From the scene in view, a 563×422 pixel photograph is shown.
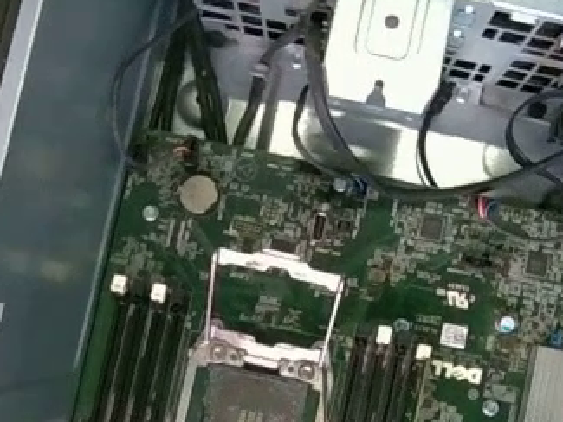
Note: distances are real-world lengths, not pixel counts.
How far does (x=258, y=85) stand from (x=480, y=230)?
145mm

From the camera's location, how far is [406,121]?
38.4 cm

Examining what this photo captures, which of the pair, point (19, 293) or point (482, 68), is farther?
point (482, 68)

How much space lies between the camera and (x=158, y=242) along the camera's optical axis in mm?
365

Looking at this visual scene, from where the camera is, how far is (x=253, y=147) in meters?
0.39

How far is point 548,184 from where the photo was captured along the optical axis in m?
0.37

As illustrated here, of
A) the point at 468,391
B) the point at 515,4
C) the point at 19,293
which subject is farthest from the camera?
the point at 468,391

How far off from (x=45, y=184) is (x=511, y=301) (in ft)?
0.76

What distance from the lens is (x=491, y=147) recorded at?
380 millimetres

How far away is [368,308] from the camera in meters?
0.35

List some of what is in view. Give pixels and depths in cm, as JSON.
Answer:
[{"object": "empty cpu socket", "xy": [255, 419], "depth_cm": 34.6}]

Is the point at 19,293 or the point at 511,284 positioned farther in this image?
the point at 511,284

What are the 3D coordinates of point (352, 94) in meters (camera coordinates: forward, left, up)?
(0.289, -0.030, 0.047)

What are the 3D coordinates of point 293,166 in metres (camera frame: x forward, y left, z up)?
(0.370, -0.007, 0.023)

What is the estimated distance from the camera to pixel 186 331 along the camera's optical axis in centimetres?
35.5

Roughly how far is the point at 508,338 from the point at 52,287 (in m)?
0.22

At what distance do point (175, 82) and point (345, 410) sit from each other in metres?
0.20

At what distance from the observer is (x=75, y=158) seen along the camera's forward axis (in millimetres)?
301
